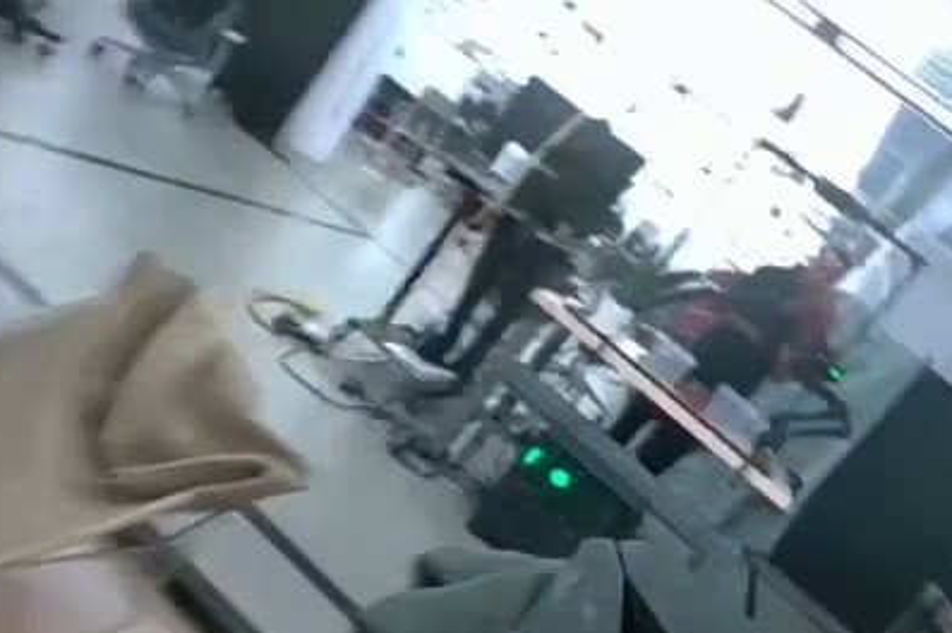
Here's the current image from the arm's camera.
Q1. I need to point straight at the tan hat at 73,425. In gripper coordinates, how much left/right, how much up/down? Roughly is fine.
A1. left 28 centimetres, down 10 centimetres

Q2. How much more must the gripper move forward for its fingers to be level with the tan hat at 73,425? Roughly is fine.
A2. 32 centimetres

